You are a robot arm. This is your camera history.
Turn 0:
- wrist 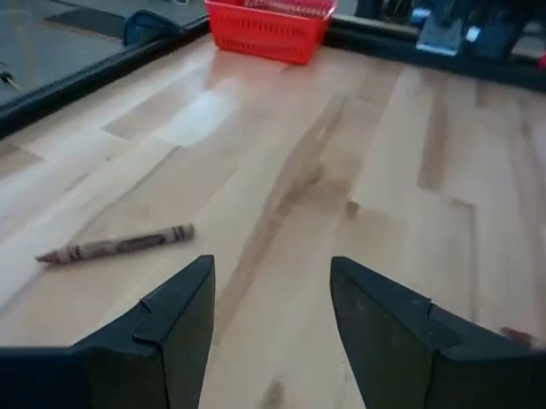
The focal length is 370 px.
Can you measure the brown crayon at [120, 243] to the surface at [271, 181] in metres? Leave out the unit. 0.122
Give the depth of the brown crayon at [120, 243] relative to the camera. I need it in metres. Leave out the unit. 0.213
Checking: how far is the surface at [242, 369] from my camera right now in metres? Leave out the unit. 0.172
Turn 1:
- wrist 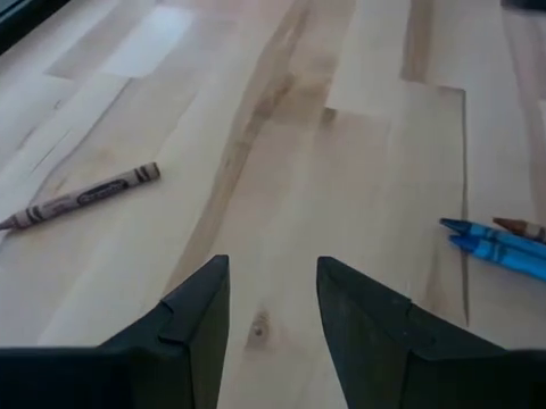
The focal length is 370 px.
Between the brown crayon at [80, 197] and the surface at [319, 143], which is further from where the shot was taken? surface at [319, 143]
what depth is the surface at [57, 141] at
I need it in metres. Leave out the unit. 0.229
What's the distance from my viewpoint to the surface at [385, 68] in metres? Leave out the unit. 0.275
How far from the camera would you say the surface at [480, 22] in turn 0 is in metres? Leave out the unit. 0.476
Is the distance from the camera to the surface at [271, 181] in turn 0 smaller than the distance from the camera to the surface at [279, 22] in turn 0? yep
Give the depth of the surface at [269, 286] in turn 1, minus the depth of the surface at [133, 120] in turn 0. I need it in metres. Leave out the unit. -0.155
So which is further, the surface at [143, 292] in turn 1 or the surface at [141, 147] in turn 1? surface at [141, 147] in turn 1
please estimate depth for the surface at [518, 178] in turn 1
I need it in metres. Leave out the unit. 0.213
